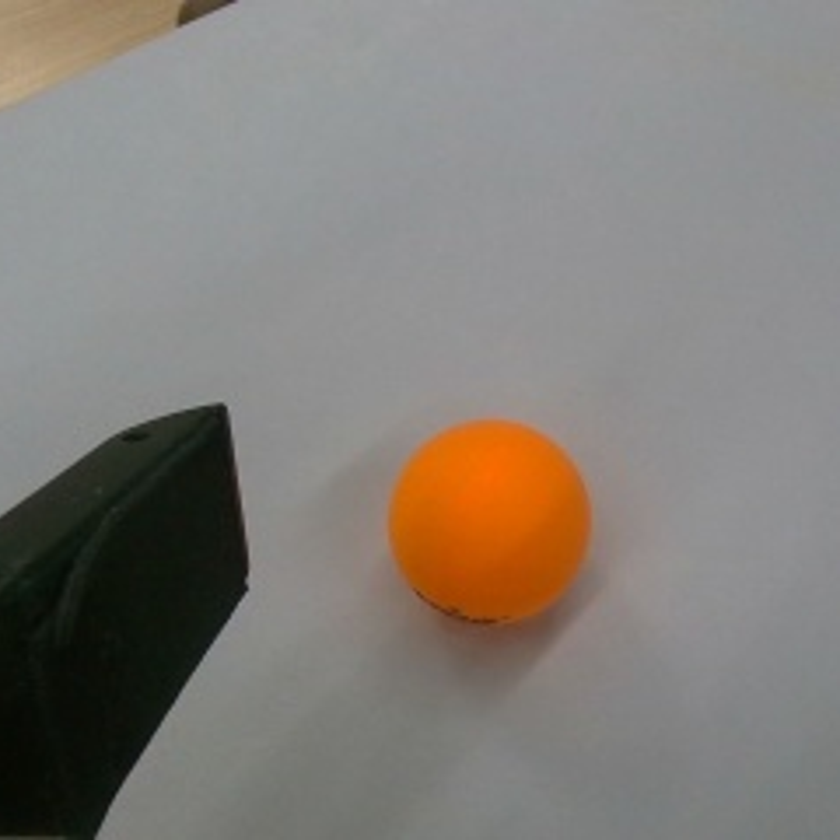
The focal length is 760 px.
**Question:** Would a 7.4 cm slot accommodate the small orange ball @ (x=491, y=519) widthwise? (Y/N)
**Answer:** Y.

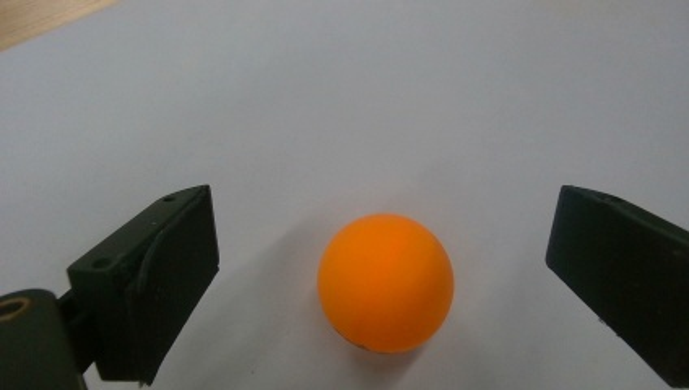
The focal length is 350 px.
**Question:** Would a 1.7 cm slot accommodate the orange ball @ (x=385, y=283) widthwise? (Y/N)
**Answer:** N.

